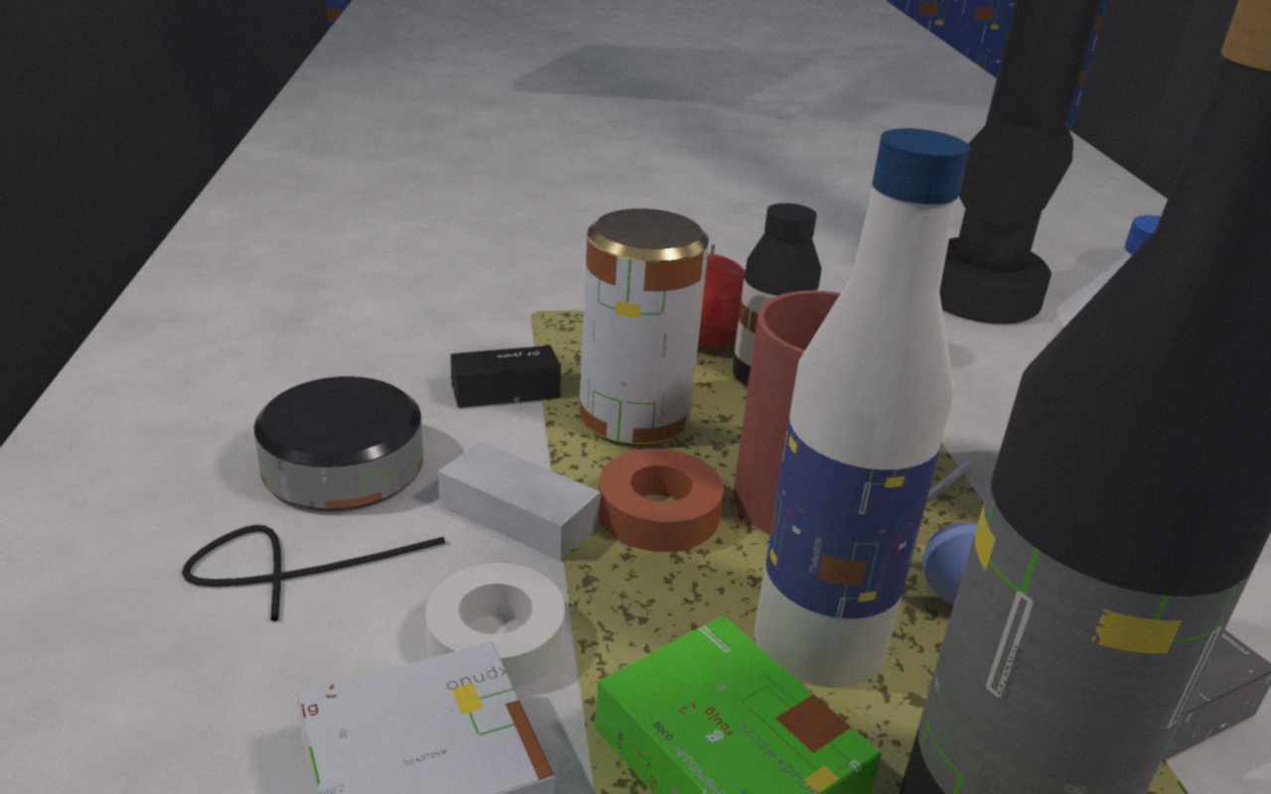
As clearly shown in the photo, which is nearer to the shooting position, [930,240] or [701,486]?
[930,240]

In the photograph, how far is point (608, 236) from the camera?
550mm

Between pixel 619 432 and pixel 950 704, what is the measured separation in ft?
0.93

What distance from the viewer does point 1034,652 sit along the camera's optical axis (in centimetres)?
31.1

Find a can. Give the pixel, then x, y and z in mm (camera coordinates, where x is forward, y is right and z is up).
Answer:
[640, 325], at (557, 3, 38)

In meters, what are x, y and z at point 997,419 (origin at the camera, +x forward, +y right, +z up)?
(0.655, 0.227, -0.014)

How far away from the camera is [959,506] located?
57.2 cm

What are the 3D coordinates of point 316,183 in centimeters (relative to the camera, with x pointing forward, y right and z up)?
(93.0, -28.3, 19.0)

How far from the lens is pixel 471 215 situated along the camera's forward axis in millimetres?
887

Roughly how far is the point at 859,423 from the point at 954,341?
15.37 inches

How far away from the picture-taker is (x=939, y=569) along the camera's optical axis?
0.49 metres

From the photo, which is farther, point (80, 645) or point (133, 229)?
point (133, 229)

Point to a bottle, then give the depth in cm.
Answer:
[865,429], 38.4 cm

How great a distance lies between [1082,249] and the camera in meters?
0.91

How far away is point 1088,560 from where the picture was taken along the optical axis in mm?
289

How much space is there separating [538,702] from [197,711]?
5.37 inches

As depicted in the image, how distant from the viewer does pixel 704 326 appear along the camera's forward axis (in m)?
0.68

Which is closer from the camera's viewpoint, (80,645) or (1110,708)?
(1110,708)

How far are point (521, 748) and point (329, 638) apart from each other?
0.12 metres
